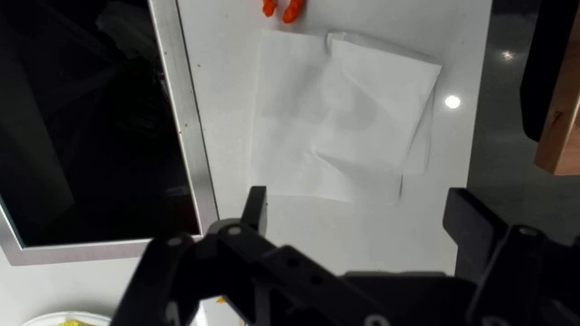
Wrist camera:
I'd like to know the width of the white napkin at <345, 89>. In inches, please. A rough figure will do.
5 inches
